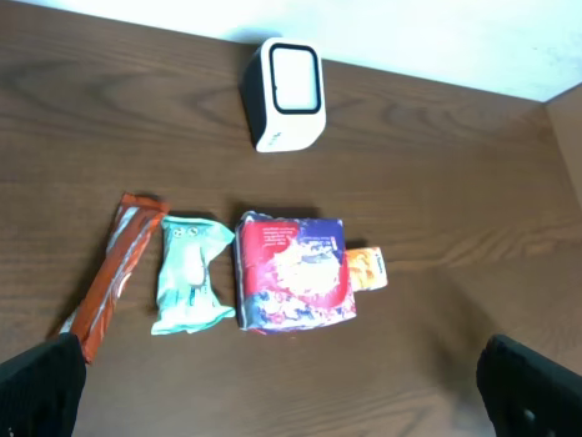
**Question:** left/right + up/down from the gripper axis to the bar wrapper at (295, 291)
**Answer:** 1.6 centimeters right and 19.2 centimeters down

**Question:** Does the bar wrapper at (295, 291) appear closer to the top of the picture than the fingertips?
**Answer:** yes

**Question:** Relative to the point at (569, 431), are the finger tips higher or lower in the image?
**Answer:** higher

